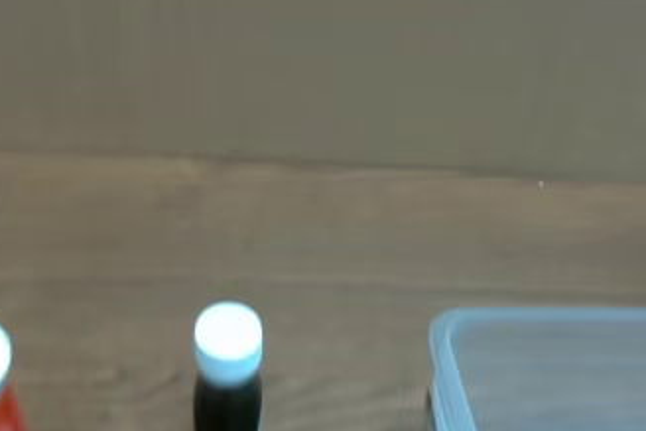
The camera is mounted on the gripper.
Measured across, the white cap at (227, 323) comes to 3 cm.
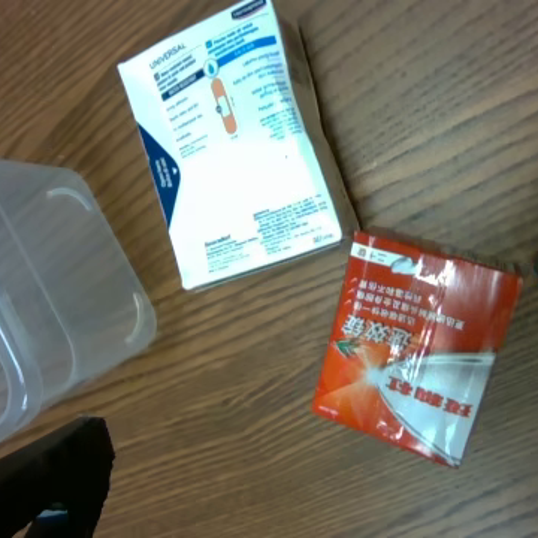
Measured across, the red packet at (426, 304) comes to 7 cm.
